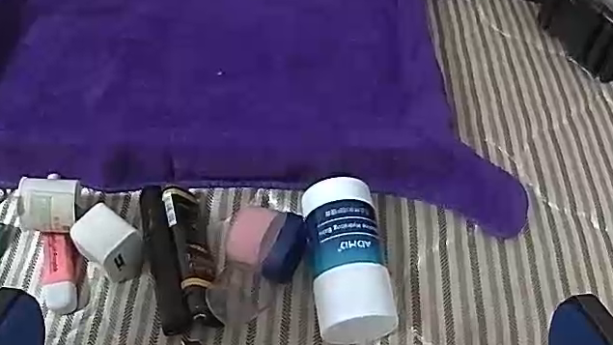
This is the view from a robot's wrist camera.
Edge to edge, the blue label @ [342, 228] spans 3.3 cm.
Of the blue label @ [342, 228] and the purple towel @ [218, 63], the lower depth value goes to the blue label.
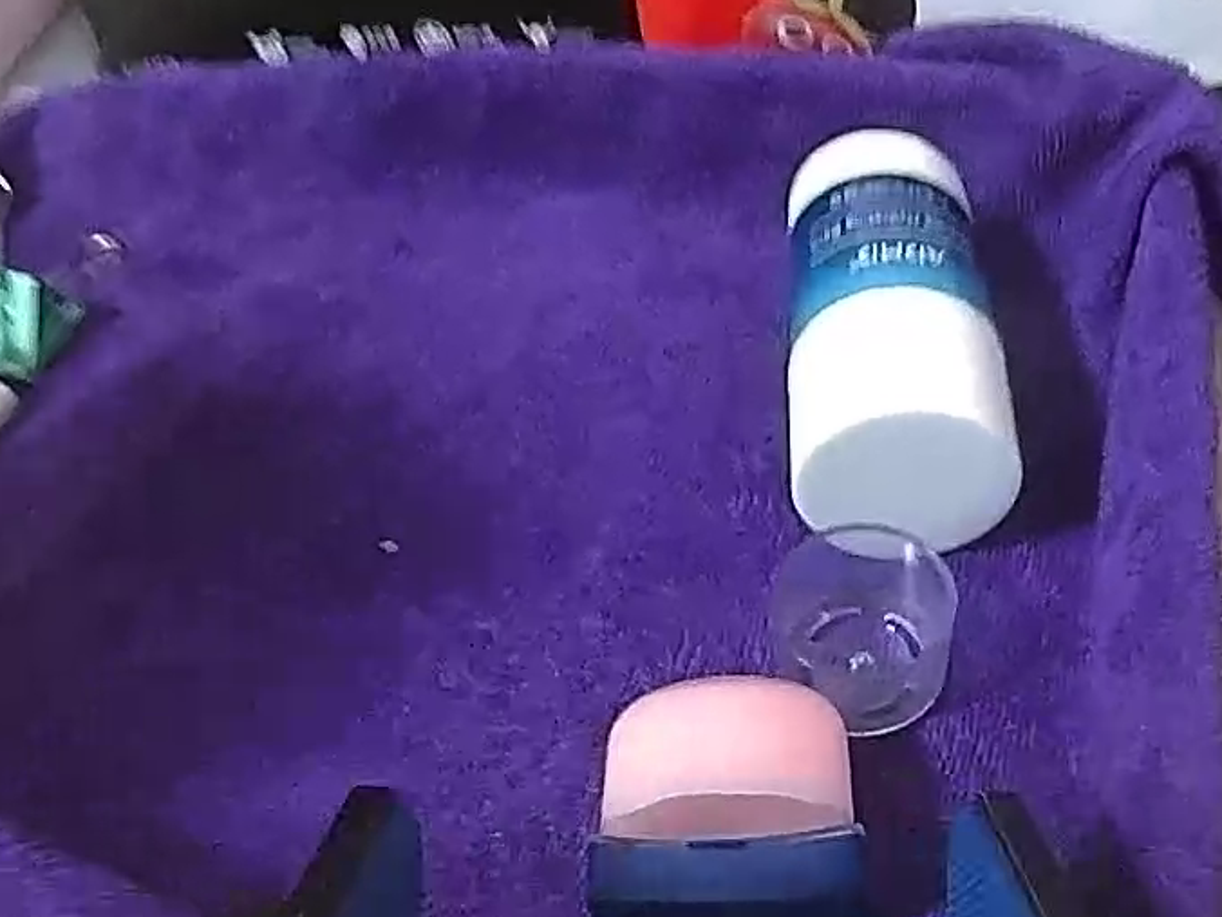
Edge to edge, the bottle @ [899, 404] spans 3.3 cm.
